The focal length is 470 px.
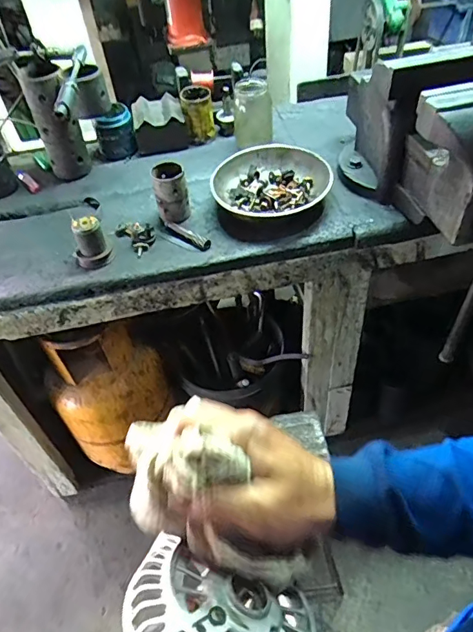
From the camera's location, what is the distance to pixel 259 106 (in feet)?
3.60

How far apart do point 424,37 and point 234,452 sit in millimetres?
1893

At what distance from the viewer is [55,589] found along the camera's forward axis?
1.29 metres

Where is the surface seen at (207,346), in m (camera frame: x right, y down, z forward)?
(-0.083, 0.089, 1.348)

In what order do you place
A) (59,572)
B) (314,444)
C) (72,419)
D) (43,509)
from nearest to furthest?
(314,444)
(72,419)
(59,572)
(43,509)

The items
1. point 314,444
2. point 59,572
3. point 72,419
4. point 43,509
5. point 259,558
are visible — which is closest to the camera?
point 259,558

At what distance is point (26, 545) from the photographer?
1401mm

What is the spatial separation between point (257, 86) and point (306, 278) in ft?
1.51

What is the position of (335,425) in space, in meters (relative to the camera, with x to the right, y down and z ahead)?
(0.293, 0.322, 1.384)

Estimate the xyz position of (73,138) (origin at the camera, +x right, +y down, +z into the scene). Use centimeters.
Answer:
(-37.2, -40.6, 108.7)

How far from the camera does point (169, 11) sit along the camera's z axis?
1.35m

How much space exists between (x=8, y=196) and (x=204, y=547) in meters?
1.04

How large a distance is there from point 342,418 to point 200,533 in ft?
3.66

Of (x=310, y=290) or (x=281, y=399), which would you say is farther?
(x=281, y=399)

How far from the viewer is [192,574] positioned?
31.0 cm

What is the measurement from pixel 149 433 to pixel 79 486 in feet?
3.85

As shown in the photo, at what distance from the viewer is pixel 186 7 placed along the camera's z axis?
4.343 ft

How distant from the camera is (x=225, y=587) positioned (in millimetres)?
304

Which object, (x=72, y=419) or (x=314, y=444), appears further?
(x=72, y=419)

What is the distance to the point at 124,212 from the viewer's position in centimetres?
105.3

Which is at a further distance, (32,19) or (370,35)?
(370,35)

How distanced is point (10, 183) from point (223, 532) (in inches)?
41.03

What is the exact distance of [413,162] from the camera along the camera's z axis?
2.836 feet
